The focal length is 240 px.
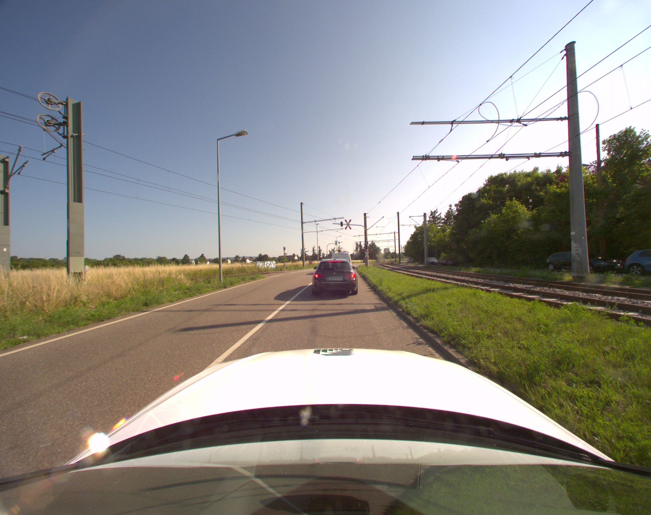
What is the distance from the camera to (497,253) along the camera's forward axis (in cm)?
2713

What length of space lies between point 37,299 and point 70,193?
14.8 feet

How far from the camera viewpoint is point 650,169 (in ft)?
51.1

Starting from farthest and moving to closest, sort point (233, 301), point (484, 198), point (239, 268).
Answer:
1. point (484, 198)
2. point (239, 268)
3. point (233, 301)

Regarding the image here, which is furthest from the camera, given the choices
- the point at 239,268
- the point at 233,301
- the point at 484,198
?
the point at 484,198

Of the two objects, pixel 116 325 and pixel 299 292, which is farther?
pixel 299 292

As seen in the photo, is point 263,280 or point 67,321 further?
point 263,280

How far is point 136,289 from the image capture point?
30.4ft

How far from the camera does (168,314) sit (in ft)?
22.3

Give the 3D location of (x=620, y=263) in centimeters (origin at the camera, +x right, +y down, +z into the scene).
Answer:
(1774, 46, 1489)

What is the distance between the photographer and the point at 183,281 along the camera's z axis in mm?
11823

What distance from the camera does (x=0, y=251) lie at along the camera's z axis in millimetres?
12870

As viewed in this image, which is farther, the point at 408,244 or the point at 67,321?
the point at 408,244

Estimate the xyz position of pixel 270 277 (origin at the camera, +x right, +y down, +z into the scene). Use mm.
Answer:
(-4580, 1649, 18617)

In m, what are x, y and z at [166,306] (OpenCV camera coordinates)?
(-5.29, 1.62, 7.89)

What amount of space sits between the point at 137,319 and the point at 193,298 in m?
3.30

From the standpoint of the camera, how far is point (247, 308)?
743 centimetres

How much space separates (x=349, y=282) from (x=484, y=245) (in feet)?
85.3

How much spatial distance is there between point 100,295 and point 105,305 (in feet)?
3.62

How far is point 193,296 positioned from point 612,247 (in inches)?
1071

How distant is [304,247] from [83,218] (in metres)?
31.5

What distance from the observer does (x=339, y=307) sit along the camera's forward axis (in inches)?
294

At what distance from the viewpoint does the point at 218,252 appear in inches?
532
